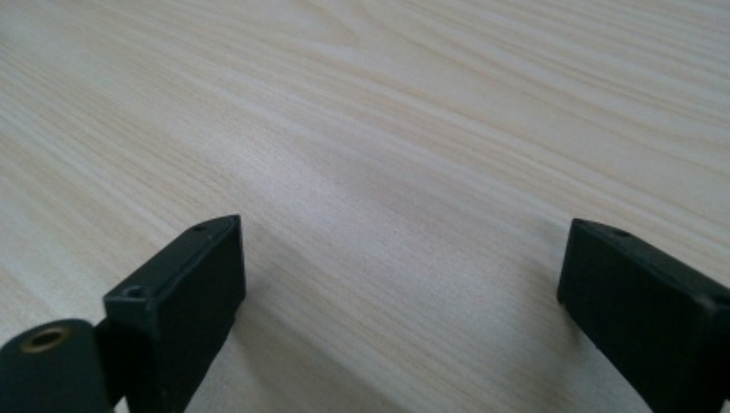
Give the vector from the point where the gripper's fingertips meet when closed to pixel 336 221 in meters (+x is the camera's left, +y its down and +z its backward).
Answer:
(0.017, -0.002, -0.002)

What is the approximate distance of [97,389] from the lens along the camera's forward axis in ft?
0.15

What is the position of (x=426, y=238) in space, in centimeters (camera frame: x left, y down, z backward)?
(-1.8, 1.0, -11.2)

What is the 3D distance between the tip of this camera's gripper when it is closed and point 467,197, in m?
0.03

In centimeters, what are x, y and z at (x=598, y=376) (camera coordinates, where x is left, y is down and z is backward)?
(-6.0, 4.4, -9.5)

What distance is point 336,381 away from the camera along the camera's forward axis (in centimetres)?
9.4

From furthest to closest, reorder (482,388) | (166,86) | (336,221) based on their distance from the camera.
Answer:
1. (166,86)
2. (336,221)
3. (482,388)

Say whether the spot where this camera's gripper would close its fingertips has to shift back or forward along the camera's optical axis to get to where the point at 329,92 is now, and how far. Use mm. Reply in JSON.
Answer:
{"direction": "forward", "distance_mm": 26}

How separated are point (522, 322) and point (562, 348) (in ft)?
0.04

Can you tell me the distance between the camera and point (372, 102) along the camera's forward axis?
13.6 cm

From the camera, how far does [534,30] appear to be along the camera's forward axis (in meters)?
0.15

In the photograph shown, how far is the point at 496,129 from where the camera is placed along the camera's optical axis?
13.1 cm

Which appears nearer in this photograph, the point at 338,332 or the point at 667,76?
the point at 338,332

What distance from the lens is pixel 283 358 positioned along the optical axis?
3.81 inches

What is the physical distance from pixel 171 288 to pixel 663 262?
83 millimetres

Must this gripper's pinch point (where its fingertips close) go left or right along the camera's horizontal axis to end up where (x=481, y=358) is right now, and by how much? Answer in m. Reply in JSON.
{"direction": "right", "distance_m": 0.021}

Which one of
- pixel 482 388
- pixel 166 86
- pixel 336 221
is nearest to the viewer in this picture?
pixel 482 388

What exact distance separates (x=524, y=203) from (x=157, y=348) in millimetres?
104

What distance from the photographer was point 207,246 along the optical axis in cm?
7.1

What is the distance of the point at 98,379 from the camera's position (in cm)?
4.7

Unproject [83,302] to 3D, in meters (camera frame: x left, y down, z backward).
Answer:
(0.078, 0.027, -0.103)

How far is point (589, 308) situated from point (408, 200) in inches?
2.24

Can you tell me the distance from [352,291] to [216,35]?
0.394 feet

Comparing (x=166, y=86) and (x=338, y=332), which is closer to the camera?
(x=338, y=332)

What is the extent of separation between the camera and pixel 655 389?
2.46 inches

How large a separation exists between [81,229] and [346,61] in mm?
107
